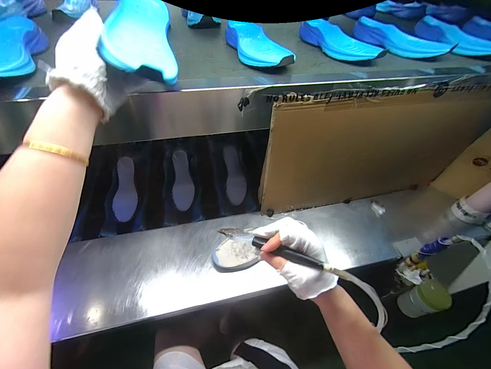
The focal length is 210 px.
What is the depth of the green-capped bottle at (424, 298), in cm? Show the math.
Opposite edges: (403, 313), (446, 288)
Real size ≈ 14.7 cm
Size in pixels = √((446 − 403)² + (313 − 288)²) = 50 px
Depth = focal length × real size / size in pixels = 210 × 14.7 / 50 = 61.7 cm
